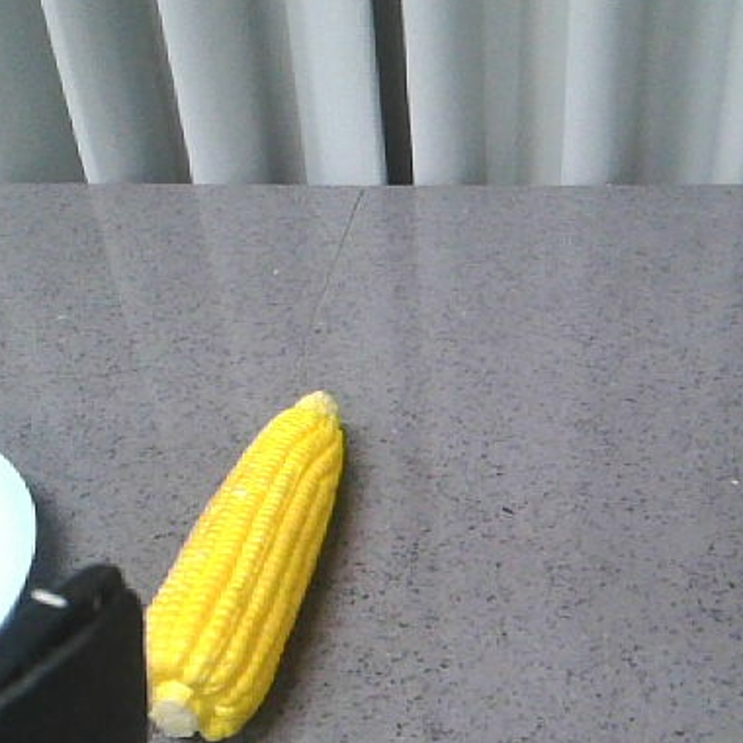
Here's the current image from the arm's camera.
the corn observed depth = 33 centimetres.
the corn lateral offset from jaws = 8 centimetres left.
